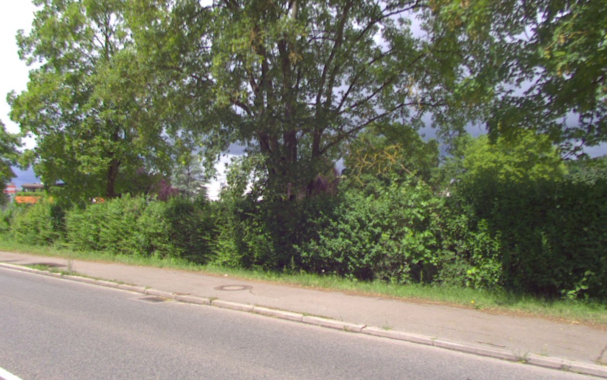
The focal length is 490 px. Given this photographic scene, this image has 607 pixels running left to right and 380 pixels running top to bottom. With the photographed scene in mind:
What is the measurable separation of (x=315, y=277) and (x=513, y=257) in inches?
170

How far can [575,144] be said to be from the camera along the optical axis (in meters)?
11.3

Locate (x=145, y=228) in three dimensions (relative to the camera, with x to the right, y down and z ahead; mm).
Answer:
(-5282, 1259, 15902)

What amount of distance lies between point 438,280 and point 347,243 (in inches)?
83.1

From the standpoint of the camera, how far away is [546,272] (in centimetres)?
888

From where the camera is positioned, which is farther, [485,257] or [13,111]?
[13,111]

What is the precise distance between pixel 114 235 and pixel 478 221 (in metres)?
12.7

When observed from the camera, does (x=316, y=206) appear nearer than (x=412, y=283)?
No

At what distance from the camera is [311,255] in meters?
11.5

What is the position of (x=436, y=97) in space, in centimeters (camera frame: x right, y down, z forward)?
(398, -269, 1520)

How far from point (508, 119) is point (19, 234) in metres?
21.6

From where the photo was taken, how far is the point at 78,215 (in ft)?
60.8

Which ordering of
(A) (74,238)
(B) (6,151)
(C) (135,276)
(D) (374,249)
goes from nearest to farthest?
(D) (374,249), (C) (135,276), (A) (74,238), (B) (6,151)

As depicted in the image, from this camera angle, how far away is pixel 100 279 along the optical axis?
11.0 meters

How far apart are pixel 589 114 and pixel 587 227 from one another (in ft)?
9.72

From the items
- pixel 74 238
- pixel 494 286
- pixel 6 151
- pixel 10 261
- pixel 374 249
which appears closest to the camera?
pixel 494 286

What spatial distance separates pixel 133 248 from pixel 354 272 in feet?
28.8

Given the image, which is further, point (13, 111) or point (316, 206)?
point (13, 111)

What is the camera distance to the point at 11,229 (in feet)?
75.9

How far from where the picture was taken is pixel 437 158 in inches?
551

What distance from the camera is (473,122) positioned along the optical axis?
43.9ft

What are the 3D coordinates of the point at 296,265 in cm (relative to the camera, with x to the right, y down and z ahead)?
(-19, 177, 1171)

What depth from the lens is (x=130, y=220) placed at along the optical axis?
54.2 ft
